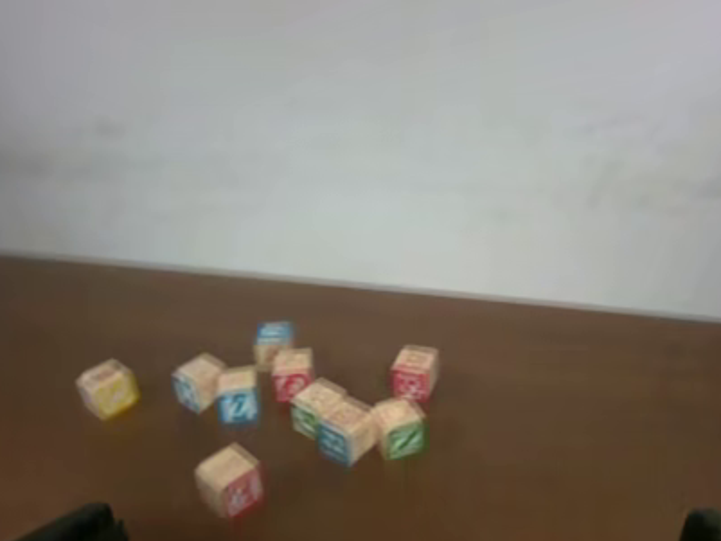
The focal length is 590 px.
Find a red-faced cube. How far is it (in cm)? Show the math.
Position in the image: (419, 362)
Endpoints: (392, 372), (437, 372)
Size in the image = 437 - 392 = 45 px
Actual size ≈ 3.8 cm
Depth = focal length · actual size / size in the image = 590 · 3.8 / 45 = 49.8 cm
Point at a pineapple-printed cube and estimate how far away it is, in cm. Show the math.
Position in the image: (106, 385)
Endpoints: (97, 365), (120, 410)
Size in the image = √((120 - 97)² + (410 - 365)²) = 51 px
Actual size ≈ 4.3 cm
Depth = focal length · actual size / size in the image = 590 · 4.3 / 51 = 49.7 cm
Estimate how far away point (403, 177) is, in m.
0.604
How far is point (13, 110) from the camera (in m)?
0.691
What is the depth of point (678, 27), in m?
0.476
